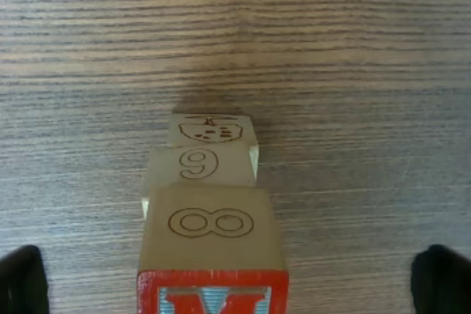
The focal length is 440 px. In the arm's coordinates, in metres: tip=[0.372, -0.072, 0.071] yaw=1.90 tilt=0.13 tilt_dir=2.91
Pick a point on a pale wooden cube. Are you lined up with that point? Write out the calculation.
Pale wooden cube: at (198, 129)
Spot straight below the gripper: (232, 269)
Error right in the picture ≈ -0.008 m
Error up in the picture ≈ 0.005 m
Picture right, in the arm's axes = (cos(yaw), sin(yaw)) = (cos(1.90), sin(1.90)) = (-0.323, 0.946)
Picture up, in the arm's axes = (-sin(yaw), cos(yaw)) = (-0.946, -0.323)
Move = error right · picture right + error up · picture up = -0.008 · (-0.323, 0.946) + 0.005 · (-0.946, -0.323) = (-0.002, -0.009) m
Goal = tip + move = (0.372, -0.072) + (-0.002, -0.009) = (0.370, -0.081) m
Distance to move = √((-0.002)² + (-0.009)²) = 0.009 m
Lined up (within 0.02 m)? 0.009 < 0.02, so yes
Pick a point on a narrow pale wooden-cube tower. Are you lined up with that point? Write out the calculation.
Narrow pale wooden-cube tower: at (213, 269)
Spot straight below the gripper: (232, 269)
Error right in the picture ≈ -0.004 m
Error up in the picture ≈ 0.004 m
Picture right, in the arm's axes = (cos(yaw), sin(yaw)) = (cos(1.90), sin(1.90)) = (-0.323, 0.946)
Picture up, in the arm's axes = (-sin(yaw), cos(yaw)) = (-0.946, -0.323)
Move = error right · picture right + error up · picture up = -0.004 · (-0.323, 0.946) + 0.004 · (-0.946, -0.323) = (-0.002, -0.005) m
Goal = tip + move = (0.372, -0.072) + (-0.002, -0.005) = (0.370, -0.077) m
Distance to move = √((-0.002)² + (-0.005)²) = 0.005 m
Lined up (within 0.02 m)? 0.005 < 0.02, so yes
